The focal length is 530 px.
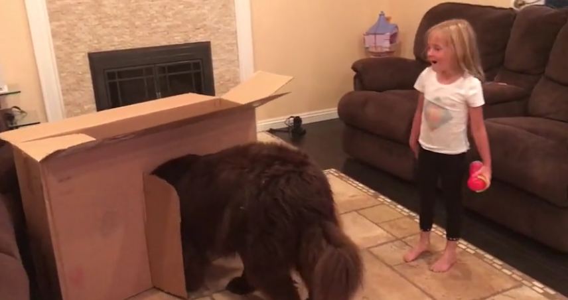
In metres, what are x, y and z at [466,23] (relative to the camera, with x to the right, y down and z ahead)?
(0.70, -0.49, 2.07)

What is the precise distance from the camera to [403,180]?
3186mm

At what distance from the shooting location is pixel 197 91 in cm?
410

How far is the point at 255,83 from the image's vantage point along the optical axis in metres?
2.31

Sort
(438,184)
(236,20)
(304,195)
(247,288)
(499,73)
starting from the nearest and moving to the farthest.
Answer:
(304,195) → (247,288) → (438,184) → (499,73) → (236,20)

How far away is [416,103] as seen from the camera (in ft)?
9.89

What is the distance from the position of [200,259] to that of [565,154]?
1.55m

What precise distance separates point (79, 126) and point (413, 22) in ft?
10.5

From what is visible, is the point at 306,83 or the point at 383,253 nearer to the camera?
the point at 383,253

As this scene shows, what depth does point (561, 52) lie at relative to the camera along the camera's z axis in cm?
284

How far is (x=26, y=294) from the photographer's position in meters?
1.45

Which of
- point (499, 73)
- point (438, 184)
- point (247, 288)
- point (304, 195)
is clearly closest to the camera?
point (304, 195)

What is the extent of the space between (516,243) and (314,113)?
241 centimetres

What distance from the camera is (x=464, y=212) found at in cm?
278

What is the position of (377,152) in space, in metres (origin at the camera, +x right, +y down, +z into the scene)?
(0.57, 0.01, 3.25)

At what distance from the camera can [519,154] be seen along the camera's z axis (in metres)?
2.34

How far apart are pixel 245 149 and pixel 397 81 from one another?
6.20 feet

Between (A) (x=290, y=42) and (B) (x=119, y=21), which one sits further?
(A) (x=290, y=42)

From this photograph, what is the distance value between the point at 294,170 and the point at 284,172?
0.04 m

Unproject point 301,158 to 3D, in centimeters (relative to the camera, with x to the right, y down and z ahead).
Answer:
(6, 3, 188)

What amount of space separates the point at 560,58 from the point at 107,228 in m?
2.42

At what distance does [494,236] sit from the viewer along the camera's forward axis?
2.52 m

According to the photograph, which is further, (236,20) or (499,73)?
(236,20)
